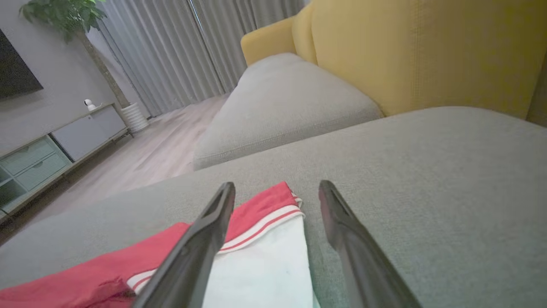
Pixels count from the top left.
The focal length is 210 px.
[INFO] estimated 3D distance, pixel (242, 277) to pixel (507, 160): 0.291 metres
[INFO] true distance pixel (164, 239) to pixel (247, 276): 0.105 metres
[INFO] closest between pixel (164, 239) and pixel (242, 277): pixel (242, 277)
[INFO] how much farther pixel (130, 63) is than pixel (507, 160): 3.085 metres
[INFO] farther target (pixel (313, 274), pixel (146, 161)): pixel (146, 161)
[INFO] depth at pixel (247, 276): 0.165 metres
